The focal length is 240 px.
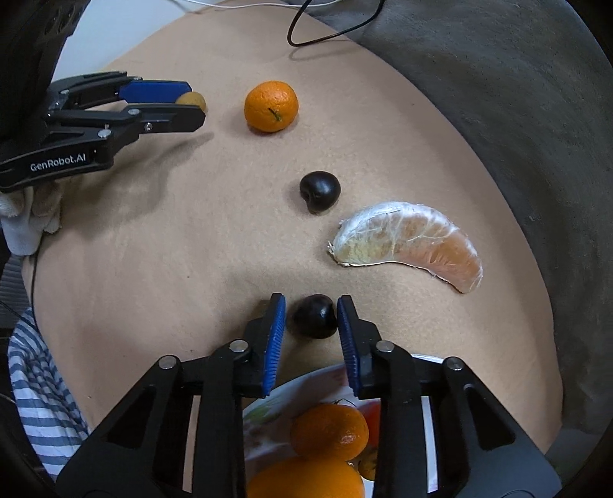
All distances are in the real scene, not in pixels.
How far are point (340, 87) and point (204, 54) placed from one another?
0.485 ft

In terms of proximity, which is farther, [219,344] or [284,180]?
[284,180]

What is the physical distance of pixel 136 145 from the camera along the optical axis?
0.142 m

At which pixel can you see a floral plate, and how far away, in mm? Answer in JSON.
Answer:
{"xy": [267, 413], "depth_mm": 95}

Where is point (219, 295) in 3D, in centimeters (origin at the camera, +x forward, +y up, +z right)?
(12.7, -3.1, -5.1)

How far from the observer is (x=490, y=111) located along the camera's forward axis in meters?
0.125

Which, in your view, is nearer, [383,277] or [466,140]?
[383,277]

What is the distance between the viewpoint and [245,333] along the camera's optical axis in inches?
3.53

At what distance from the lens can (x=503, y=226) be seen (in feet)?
0.499

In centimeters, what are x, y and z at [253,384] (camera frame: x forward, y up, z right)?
(6.4, -4.5, -1.7)

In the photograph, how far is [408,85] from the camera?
0.173 m

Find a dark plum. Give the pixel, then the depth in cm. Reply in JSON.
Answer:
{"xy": [314, 315], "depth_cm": 11.5}

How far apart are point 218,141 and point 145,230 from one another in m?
0.079

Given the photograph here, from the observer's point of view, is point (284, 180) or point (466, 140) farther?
point (466, 140)

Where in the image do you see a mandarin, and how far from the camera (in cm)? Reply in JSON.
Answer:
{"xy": [271, 106], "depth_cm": 12.7}

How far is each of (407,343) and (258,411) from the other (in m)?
0.097

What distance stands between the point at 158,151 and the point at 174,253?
0.082m

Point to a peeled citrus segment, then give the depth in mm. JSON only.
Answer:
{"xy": [410, 241], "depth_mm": 127}

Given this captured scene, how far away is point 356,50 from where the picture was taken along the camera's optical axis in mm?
179

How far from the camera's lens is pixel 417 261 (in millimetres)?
135

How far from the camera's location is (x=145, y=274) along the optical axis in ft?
0.406
